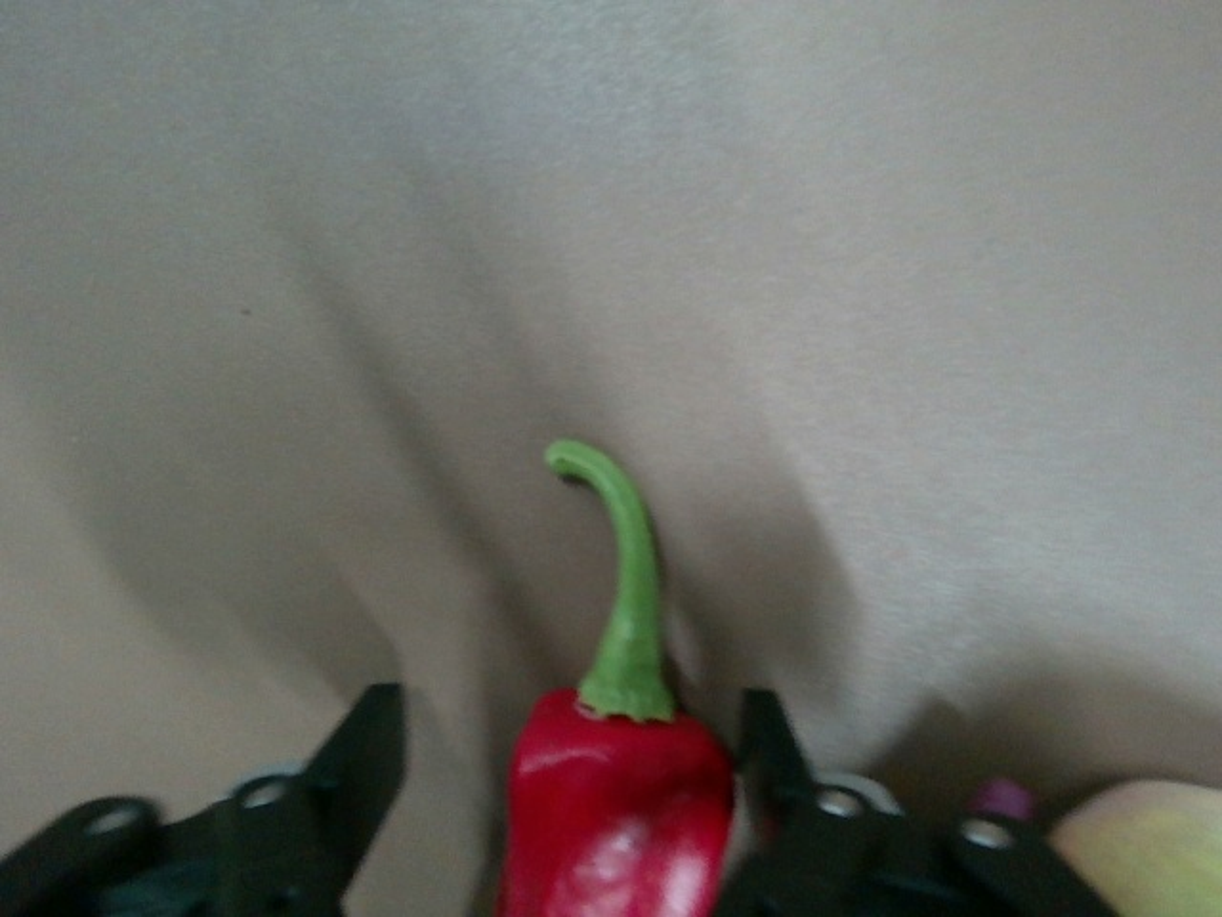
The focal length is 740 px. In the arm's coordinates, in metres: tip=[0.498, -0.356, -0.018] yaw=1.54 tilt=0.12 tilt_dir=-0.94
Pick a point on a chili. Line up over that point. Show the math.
Chili: pixel (615, 812)
Spot straight below the gripper: (570, 746)
Offset right in the image ~ 0.015 m
Offset up in the image ~ 0.011 m (measured parallel to the ground, though from here the point appears below the landing spot)
Image right, in the arm's axes = (cos(yaw), sin(yaw)) = (cos(1.54), sin(1.54)) = (0.031, 1.000)
Image up, in the arm's axes = (-sin(yaw), cos(yaw)) = (-1.000, 0.031)
Move = offset right * image right + offset up * image up = 0.015 * (0.031, 1.000) + 0.011 * (-1.000, 0.031) = (-0.011, 0.015) m
Target = tip + move = (0.498, -0.356) + (-0.011, 0.015) = (0.487, -0.341) m
Length of the move = sqrt((-0.011)**2 + 0.015**2) = 0.019 m
Already lined up (within 0.02 m)? 0.019 < 0.02, so yes
